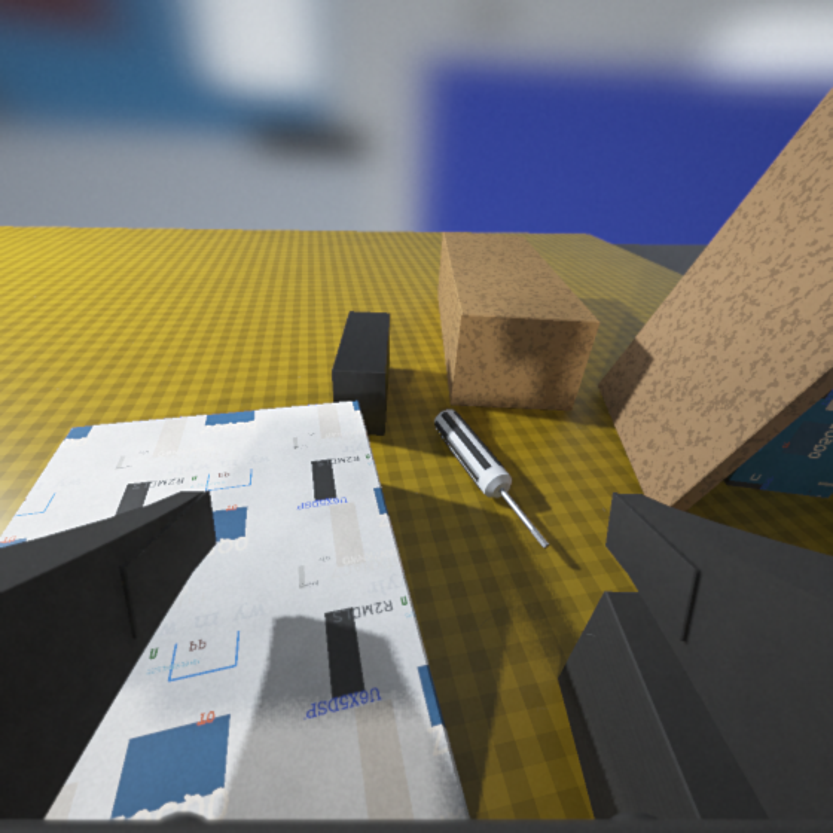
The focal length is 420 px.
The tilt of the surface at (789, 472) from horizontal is 90°.
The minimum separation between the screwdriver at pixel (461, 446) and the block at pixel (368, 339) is 3.0 cm.
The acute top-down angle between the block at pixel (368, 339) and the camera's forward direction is 3°.
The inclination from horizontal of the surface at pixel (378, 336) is 0°.
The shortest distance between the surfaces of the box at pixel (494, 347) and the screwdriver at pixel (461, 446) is 2.5 cm.
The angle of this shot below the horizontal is 35°.
